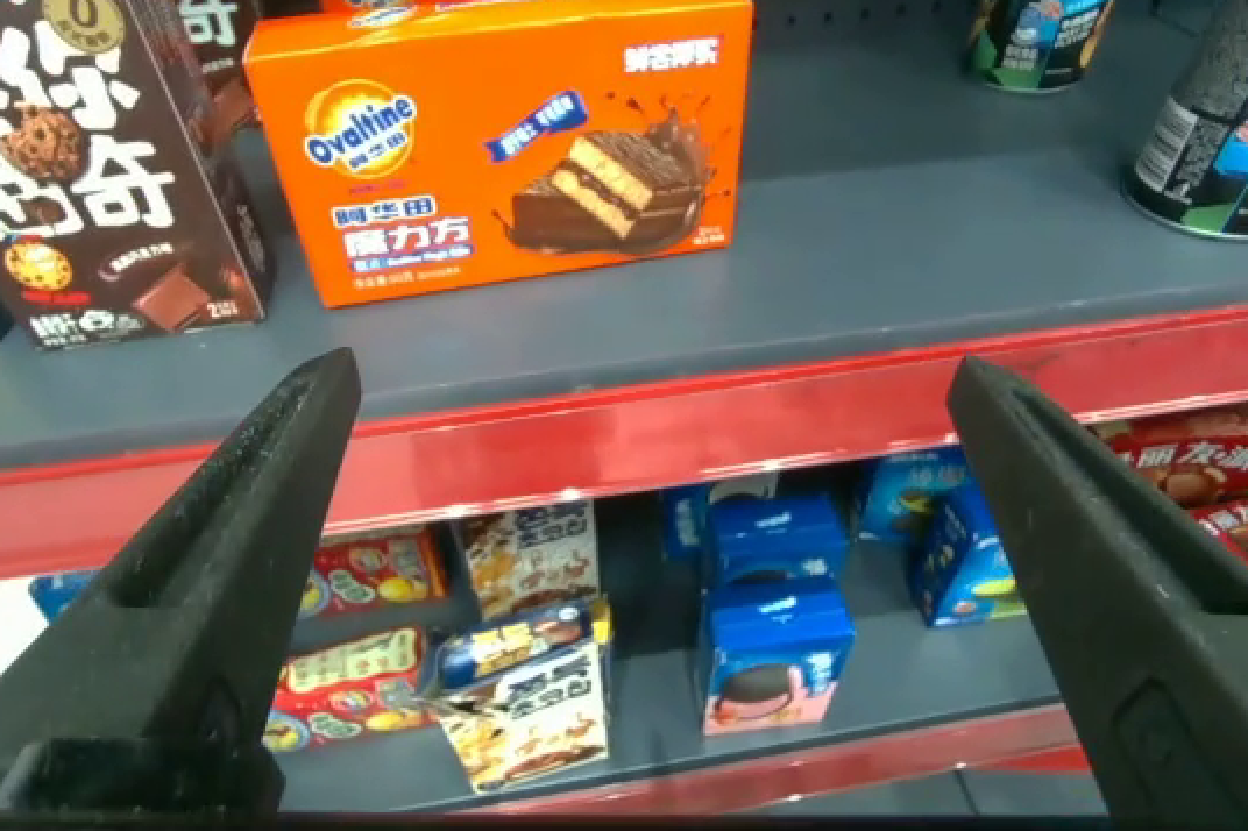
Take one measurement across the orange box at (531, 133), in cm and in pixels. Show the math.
Real span ≈ 17.0 cm
Edges: (278, 167), (744, 105)
Span in pixels = √((744 - 278)² + (167 - 105)²) = 470 px
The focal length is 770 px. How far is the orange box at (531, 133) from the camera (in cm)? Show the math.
Distance from the camera = focal length · real span / span in pixels = 770 · 17.0 / 470 = 27.9 cm
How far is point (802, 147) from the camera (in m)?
0.399
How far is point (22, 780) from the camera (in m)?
0.061
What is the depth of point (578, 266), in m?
0.322
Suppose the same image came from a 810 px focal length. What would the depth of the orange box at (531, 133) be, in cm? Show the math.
Distance from the camera = focal length · real span / span in pixels = 810 · 17.0 / 470 = 29.3 cm
